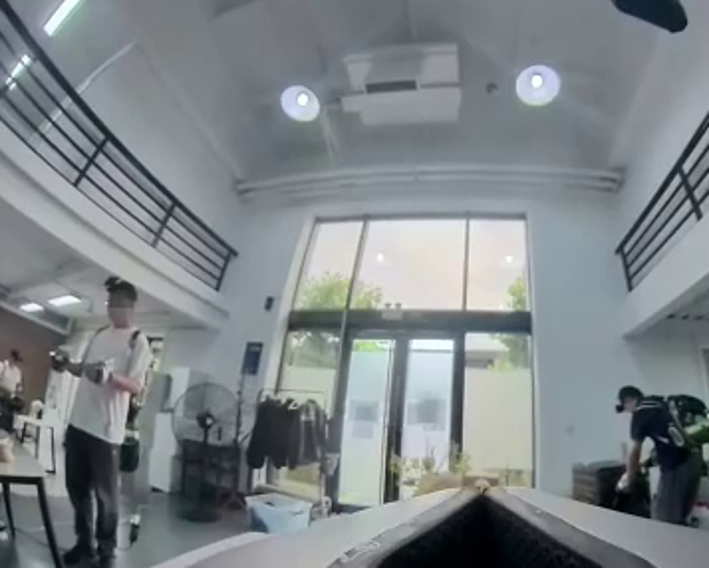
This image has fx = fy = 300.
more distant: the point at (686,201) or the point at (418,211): The point at (418,211)
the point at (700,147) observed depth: 1.5 metres
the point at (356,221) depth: 5.1 metres
